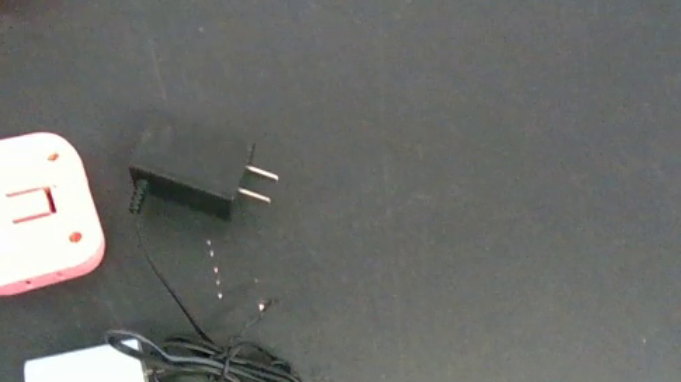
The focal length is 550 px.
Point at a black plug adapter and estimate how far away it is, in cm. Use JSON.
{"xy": [188, 165], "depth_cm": 25.0}
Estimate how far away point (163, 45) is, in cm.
29.1
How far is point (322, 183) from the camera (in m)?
0.291
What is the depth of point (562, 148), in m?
0.336
